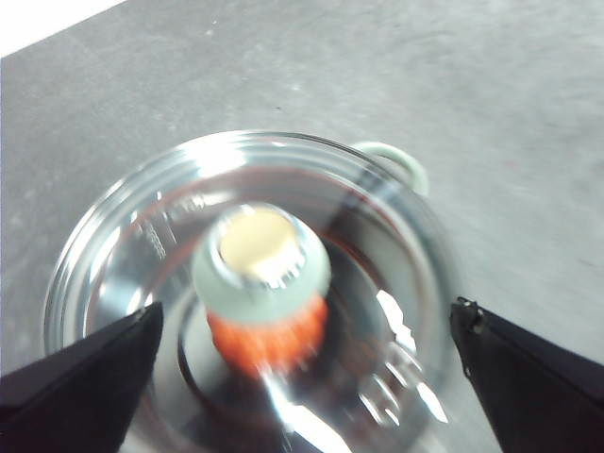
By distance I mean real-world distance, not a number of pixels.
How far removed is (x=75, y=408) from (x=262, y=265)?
0.399 feet

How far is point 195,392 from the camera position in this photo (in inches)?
12.52

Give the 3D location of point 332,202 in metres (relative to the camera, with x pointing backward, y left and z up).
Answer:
(-0.324, -0.018, 0.019)

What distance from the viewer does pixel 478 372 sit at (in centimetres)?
11.6

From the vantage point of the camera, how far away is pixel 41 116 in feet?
1.619

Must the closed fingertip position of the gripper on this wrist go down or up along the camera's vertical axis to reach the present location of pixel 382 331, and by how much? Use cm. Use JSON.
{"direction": "down", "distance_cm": 5.5}

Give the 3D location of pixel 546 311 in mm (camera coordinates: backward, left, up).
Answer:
(-402, -222, -79)

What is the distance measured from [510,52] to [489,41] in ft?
0.103

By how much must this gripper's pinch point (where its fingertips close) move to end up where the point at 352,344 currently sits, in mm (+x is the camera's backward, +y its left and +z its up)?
(-205, -34, -66)

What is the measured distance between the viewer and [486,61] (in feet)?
1.874

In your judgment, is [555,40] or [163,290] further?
[555,40]

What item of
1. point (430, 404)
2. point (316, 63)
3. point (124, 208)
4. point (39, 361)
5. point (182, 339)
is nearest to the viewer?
point (39, 361)

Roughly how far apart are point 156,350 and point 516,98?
551 millimetres

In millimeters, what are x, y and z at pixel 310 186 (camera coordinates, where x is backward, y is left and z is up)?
(-319, -1, 30)

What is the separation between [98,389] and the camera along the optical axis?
0.317 feet

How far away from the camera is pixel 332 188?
31.8 centimetres

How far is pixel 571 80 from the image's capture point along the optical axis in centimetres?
56.0

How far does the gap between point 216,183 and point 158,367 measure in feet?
0.471

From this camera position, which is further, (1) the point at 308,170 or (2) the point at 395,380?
(1) the point at 308,170

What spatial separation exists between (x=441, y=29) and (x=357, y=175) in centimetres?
40.3

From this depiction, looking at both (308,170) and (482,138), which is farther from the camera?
(482,138)

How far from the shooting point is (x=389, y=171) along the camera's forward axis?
1.021ft

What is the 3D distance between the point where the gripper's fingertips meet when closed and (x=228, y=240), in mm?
90

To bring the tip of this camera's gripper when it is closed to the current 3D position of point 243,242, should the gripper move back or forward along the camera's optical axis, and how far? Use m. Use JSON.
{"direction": "forward", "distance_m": 0.078}

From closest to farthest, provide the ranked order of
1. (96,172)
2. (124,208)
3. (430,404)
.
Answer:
(430,404) < (124,208) < (96,172)

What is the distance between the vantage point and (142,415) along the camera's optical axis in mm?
290

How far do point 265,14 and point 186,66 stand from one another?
5.77 inches
